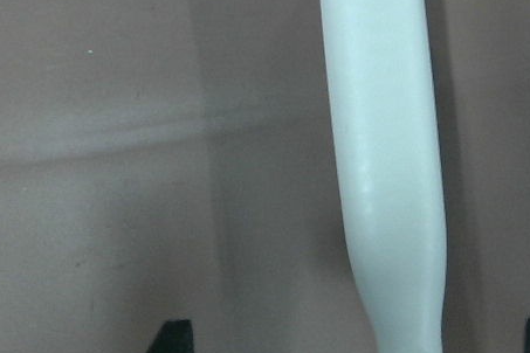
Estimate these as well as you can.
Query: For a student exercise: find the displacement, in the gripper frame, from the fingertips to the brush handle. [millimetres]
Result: Right by 9 millimeters / up by 49 millimeters / forward by 44 millimeters.
